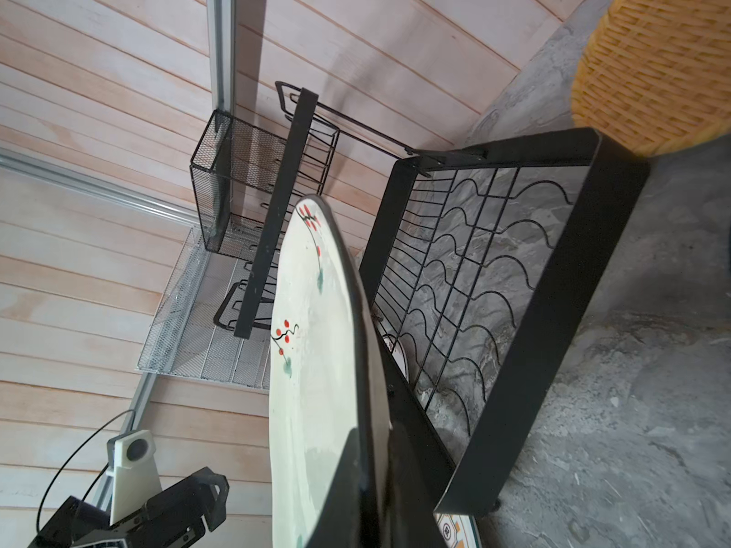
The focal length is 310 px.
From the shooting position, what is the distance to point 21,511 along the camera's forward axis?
627mm

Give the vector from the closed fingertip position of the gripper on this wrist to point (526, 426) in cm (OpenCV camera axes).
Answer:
(11.8, 5.7, 13.1)

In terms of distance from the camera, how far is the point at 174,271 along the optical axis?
0.739m

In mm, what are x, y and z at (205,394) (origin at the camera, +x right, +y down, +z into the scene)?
(-406, 286, 795)

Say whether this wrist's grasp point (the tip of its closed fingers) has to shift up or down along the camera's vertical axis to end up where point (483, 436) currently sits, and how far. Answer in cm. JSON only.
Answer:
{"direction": "down", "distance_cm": 6.0}

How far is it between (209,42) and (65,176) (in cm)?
67.3

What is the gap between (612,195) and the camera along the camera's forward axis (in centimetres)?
18.8

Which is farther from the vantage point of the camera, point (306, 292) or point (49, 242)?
point (49, 242)

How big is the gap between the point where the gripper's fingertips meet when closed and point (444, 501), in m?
0.180

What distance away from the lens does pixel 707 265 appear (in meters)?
0.172

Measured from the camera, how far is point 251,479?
78.1cm

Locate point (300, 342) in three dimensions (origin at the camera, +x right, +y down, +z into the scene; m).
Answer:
(-0.039, 0.038, 0.187)

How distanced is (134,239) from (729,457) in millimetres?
1059

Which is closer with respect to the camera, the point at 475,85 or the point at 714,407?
the point at 714,407

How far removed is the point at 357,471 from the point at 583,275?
0.203 metres

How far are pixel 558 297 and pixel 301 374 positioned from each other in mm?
173

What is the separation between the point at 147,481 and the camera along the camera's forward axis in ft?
1.244

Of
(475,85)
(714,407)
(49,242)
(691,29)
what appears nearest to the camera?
(714,407)

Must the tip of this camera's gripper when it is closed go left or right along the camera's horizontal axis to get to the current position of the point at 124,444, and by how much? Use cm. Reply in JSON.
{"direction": "left", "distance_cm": 28.2}

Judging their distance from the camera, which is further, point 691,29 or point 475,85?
point 475,85

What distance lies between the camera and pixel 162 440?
73.8 centimetres

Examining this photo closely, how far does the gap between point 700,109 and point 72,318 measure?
106.8cm

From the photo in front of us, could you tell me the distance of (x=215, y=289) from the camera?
2.799ft

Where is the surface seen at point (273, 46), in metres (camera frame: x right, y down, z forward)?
(-0.134, -0.315, 0.451)

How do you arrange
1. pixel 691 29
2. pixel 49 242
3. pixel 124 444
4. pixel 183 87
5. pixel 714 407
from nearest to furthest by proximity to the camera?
1. pixel 714 407
2. pixel 691 29
3. pixel 124 444
4. pixel 183 87
5. pixel 49 242

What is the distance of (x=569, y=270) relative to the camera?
198mm

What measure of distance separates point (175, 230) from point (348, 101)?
64.1 cm
